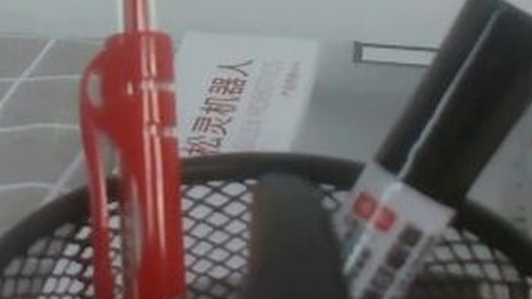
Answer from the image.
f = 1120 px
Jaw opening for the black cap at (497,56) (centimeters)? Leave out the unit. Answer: 1.5
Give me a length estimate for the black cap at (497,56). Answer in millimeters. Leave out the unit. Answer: 31
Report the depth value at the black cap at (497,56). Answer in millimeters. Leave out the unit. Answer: 168
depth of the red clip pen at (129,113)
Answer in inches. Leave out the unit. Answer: 7.4
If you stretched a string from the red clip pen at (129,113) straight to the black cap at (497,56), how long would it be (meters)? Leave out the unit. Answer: 0.059
